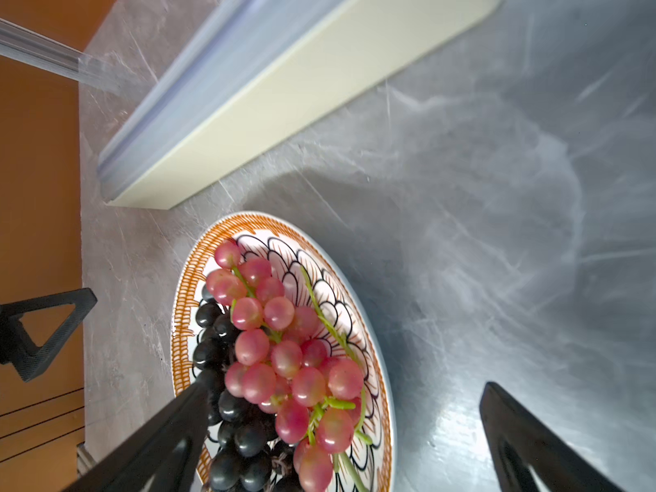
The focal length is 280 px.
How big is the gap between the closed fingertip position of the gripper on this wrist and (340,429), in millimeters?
54

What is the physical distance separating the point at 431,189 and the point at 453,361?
85 mm

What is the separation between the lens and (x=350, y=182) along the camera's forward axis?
17.9cm

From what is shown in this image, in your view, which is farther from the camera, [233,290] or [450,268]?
[233,290]

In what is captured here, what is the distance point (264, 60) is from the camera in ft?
0.464

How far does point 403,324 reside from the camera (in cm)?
15.7

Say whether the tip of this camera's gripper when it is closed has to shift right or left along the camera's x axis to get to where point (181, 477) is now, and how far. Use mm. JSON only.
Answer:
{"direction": "left", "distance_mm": 49}

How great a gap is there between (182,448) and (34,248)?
2.229ft

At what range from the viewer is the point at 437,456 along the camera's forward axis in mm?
146

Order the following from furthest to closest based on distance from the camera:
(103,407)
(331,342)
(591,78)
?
(103,407) > (331,342) > (591,78)

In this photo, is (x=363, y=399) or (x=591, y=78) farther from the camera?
(x=363, y=399)

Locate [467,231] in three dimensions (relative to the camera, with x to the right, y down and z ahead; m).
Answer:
(0.071, -0.007, 0.136)

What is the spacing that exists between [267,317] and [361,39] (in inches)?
5.78

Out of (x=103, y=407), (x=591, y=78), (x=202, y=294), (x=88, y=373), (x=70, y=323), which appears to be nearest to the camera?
(x=591, y=78)

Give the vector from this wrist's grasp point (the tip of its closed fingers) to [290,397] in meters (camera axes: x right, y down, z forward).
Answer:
(-0.026, 0.028, 0.057)

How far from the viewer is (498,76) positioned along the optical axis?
0.126 m

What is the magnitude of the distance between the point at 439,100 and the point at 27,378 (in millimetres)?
376

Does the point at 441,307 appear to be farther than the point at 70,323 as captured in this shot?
No

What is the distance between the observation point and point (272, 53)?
13.7cm

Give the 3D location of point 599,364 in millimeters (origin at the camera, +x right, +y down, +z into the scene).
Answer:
(110, 45, 107)

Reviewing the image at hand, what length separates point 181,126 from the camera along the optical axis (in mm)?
191

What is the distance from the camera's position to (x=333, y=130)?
0.187 m

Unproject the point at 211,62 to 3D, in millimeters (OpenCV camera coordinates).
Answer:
(-67, -100, 163)

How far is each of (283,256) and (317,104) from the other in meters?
0.097

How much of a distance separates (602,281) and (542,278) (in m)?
0.019

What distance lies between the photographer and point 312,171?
198 millimetres

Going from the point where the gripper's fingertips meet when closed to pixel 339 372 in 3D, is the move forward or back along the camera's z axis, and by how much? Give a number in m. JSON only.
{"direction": "forward", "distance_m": 0.047}
